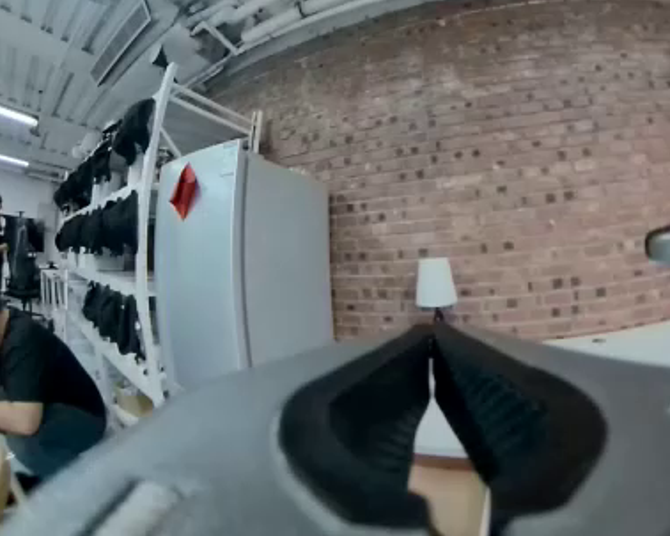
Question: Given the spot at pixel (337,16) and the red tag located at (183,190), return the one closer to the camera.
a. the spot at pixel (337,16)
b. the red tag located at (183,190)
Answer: b

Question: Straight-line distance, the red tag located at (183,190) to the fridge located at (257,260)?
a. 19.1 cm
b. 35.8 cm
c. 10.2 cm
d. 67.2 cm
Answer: b

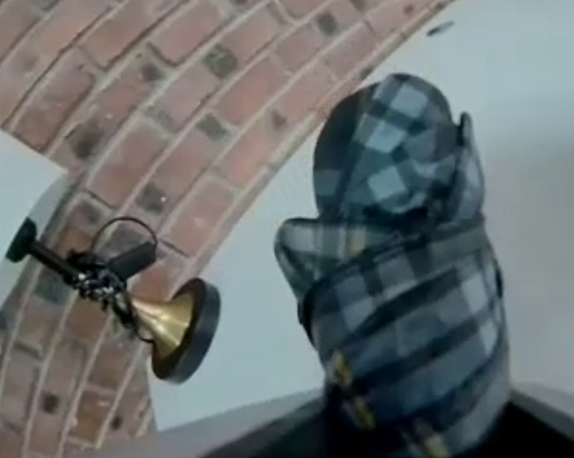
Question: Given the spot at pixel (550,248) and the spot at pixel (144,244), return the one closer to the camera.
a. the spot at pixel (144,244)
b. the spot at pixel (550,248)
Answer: b

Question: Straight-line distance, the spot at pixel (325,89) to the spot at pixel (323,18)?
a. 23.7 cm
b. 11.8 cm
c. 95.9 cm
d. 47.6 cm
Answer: b

